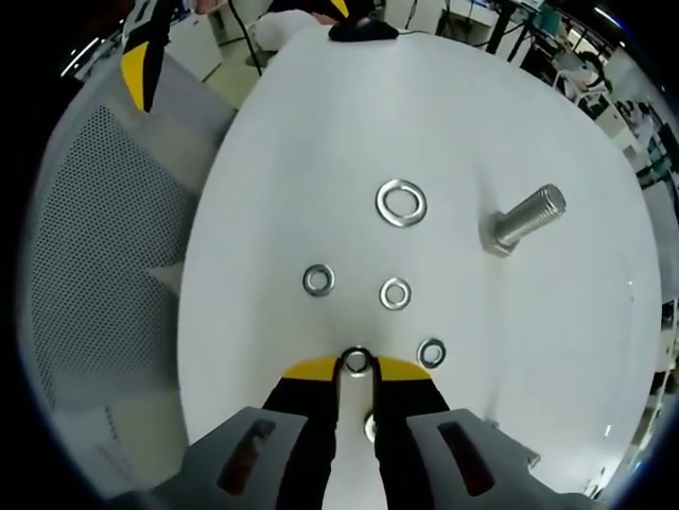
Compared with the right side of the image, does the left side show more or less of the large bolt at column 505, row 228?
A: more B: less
B
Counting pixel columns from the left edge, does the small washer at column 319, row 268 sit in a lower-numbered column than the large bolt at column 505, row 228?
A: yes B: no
A
